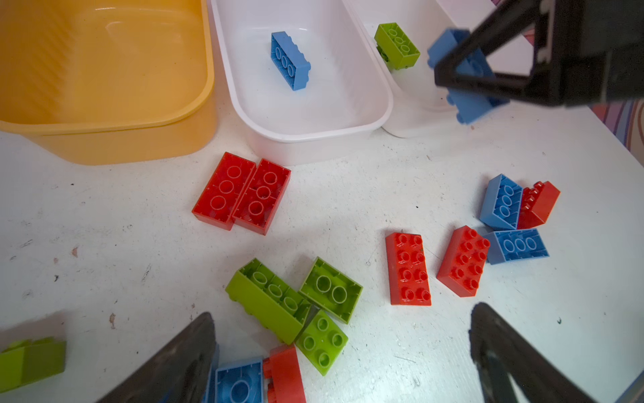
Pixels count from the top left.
From where the picture was taken, the green lego at pixel (329,288) is about 0.203 metres away.
The length of the red lego at pixel (466,254) is about 0.066 metres.
In the real scene, the red lego at pixel (466,254) and the shallow yellow-orange plastic tub at pixel (108,72) are separated by 0.438 metres, point to point.
The vector from the green lego at pixel (329,288) to the blue lego at pixel (287,56) has a length of 0.262 metres.
